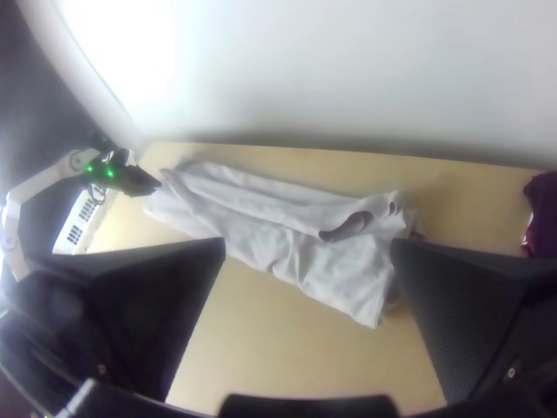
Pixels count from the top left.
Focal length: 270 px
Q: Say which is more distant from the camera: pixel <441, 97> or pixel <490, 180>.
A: Pixel <441, 97>.
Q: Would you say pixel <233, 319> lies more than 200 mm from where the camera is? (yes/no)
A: Yes.
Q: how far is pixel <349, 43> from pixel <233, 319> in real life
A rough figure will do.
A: 535 mm.
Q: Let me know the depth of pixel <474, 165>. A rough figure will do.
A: 386 mm.
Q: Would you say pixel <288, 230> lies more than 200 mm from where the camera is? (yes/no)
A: Yes.
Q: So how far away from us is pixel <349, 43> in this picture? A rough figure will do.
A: 410 mm.
